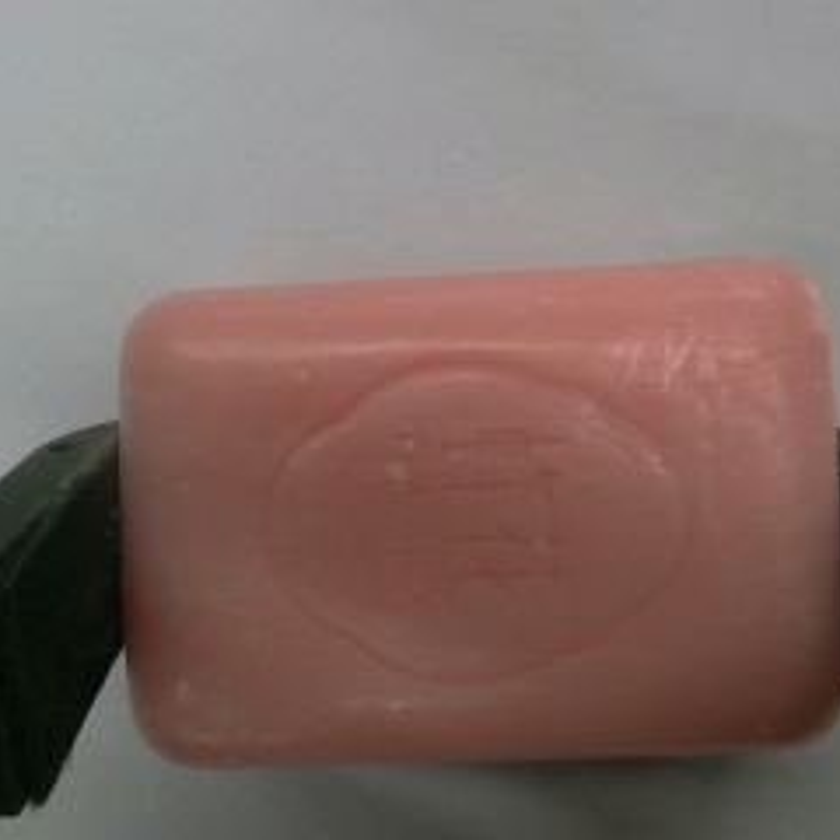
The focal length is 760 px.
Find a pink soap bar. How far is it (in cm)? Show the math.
Pixel: (484, 523)
Endpoints: (124, 539), (837, 500)
Size in the image = sqrt((837 - 124)**2 + (539 - 500)**2) = 714 px
Actual size ~ 7.2 cm
Depth = focal length * actual size / size in the image = 760 * 7.2 / 714 = 7.7 cm
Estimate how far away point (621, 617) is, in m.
0.073
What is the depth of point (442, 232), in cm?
10.6
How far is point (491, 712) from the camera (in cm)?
7.4
